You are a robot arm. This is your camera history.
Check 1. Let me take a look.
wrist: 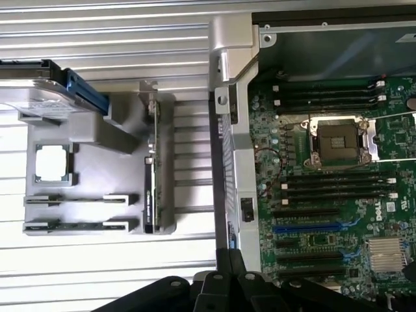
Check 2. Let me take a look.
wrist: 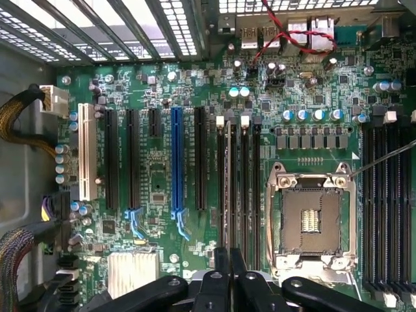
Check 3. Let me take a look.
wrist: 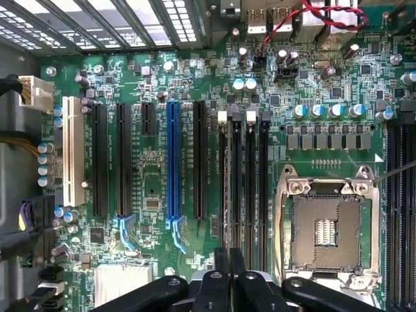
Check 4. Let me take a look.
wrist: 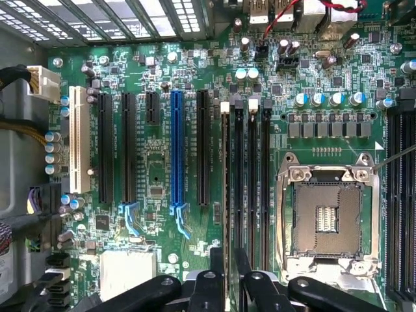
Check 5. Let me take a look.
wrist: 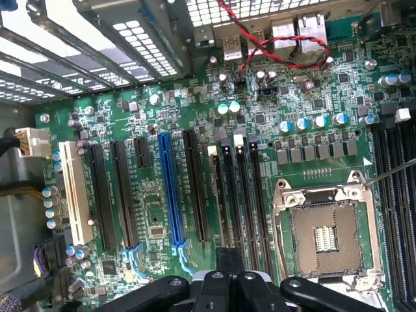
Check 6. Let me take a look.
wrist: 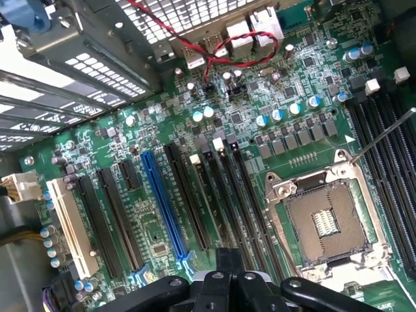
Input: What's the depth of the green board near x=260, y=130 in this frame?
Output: 20.4 centimeters
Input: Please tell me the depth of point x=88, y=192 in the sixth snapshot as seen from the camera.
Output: 21.3 centimeters
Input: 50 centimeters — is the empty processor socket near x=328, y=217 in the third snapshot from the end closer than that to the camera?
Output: Yes
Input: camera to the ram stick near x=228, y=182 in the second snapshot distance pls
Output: 22.2 centimeters
